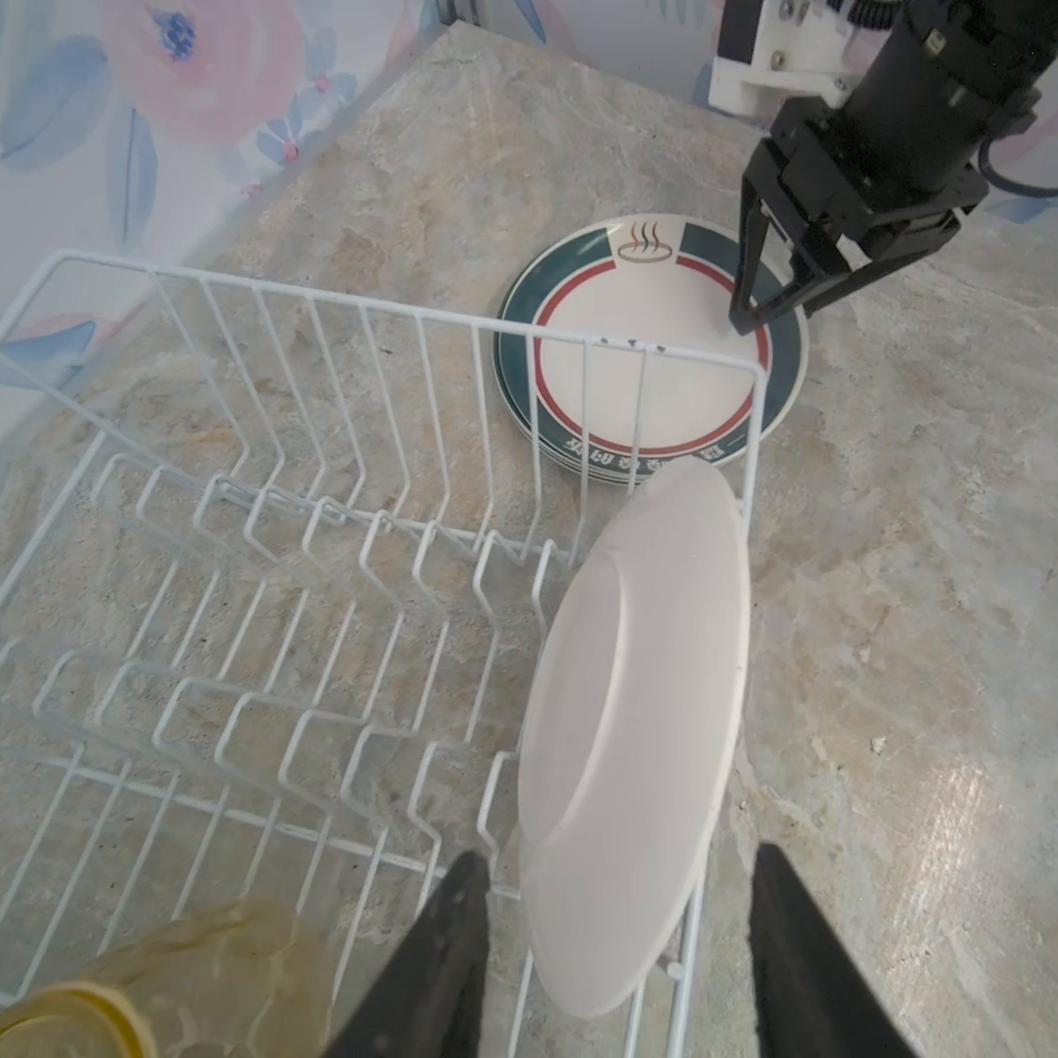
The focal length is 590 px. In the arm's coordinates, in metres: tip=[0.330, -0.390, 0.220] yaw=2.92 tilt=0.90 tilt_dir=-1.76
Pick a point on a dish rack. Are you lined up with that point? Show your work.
Dish rack: pixel (261, 553)
Going straight down, the gripper lands at: (615, 867)
Gap right in the picture ≈ -0.201 m
Gap up in the picture ≈ 0.144 m
Picture right, in the arm's axes = (cos(yaw), sin(yaw)) = (cos(2.92), sin(2.92)) = (-0.976, 0.220)
Picture up, in the arm's axes = (-sin(yaw), cos(yaw)) = (-0.220, -0.976)
Move = gap right × picture right + gap up × picture up = -0.201 × (-0.976, 0.220) + 0.144 × (-0.220, -0.976) = (0.164, -0.185) m
Goal = tip + move = (0.330, -0.390) + (0.164, -0.185) = (0.494, -0.575) m
Length of the move = √(0.164² + (-0.185)²) = 0.247 m
Lined up (within 0.02 m)? 0.247 ≥ 0.02, so no
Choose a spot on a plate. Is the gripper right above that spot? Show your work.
Plate: pixel (637, 277)
Going straight down, the gripper lands at: (615, 867)
Gap right in the picture ≈ 0.015 m
Gap up in the picture ≈ 0.314 m
Picture right, in the arm's axes = (cos(yaw), sin(yaw)) = (cos(2.92), sin(2.92)) = (-0.976, 0.220)
Picture up, in the arm's axes = (-sin(yaw), cos(yaw)) = (-0.220, -0.976)
Move = gap right × picture right + gap up × picture up = 0.015 × (-0.976, 0.220) + 0.314 × (-0.220, -0.976) = (-0.084, -0.303) m
Goal = tip + move = (0.330, -0.390) + (-0.084, -0.303) = (0.246, -0.693) m
Length of the move = √((-0.084)² + (-0.303)²) = 0.314 m
Lined up (within 0.02 m)? 0.314 ≥ 0.02, so no
